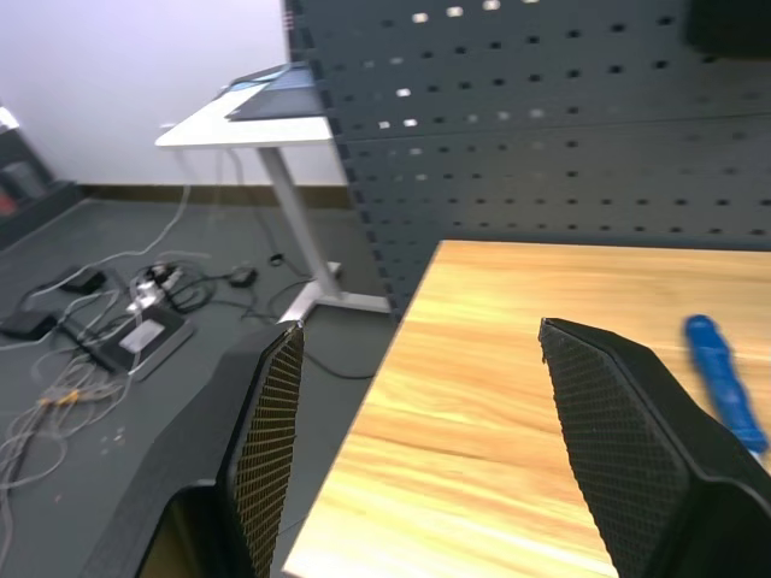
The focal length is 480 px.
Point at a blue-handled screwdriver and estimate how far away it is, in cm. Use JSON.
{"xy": [725, 381], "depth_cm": 28.6}
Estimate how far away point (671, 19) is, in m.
0.305
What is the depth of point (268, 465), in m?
0.073
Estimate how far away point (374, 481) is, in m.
0.316
